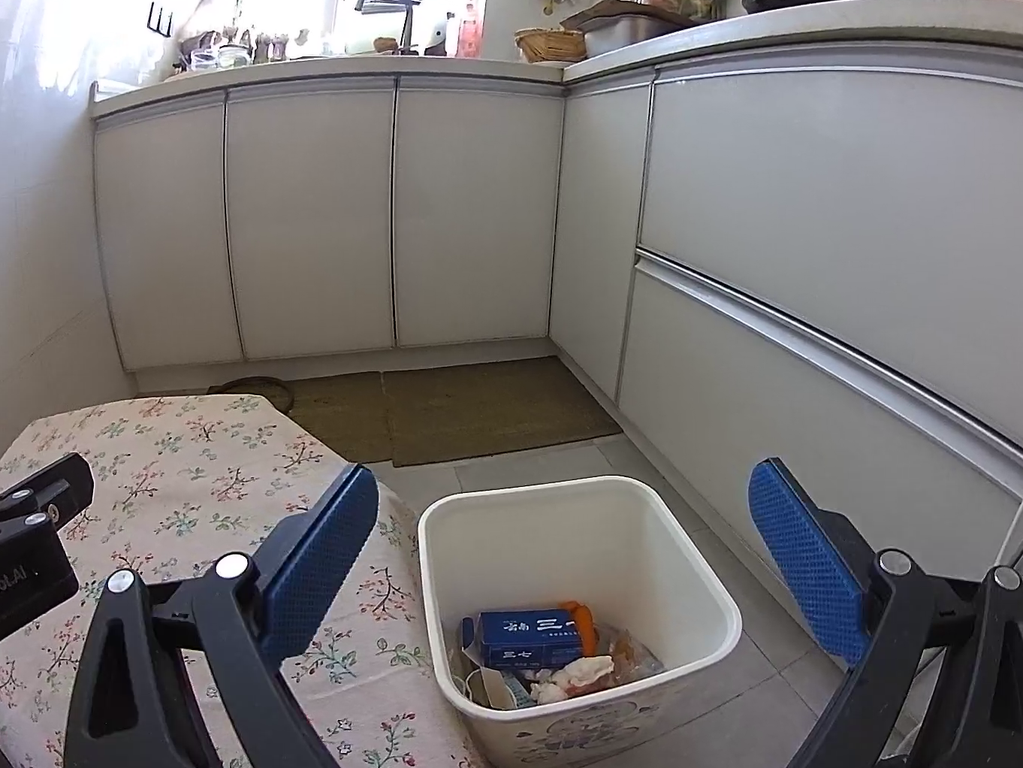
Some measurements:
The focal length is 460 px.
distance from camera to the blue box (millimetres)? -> It's roughly 415 millimetres from the lens.
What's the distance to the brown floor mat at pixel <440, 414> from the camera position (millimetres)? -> It's about 993 millimetres away.
